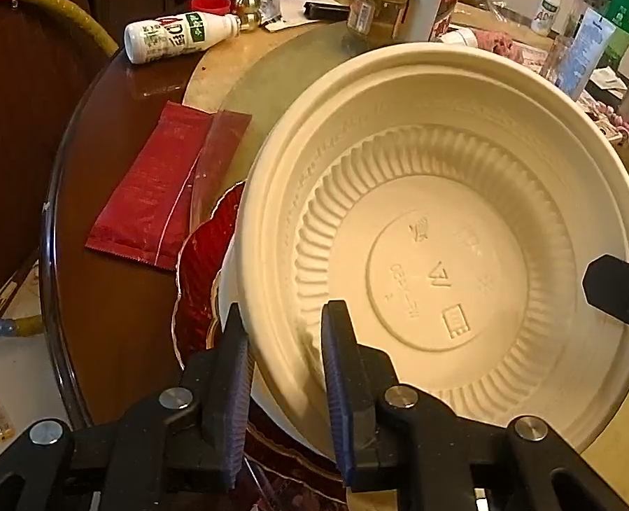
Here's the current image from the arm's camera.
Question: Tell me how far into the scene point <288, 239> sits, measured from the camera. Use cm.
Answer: 12.8 centimeters

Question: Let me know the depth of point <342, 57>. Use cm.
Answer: 50.7 centimeters

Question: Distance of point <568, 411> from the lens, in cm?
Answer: 13.2 centimeters

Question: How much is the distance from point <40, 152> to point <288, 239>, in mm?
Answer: 1210 millimeters

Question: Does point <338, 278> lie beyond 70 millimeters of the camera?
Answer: yes

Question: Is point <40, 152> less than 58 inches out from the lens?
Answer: yes

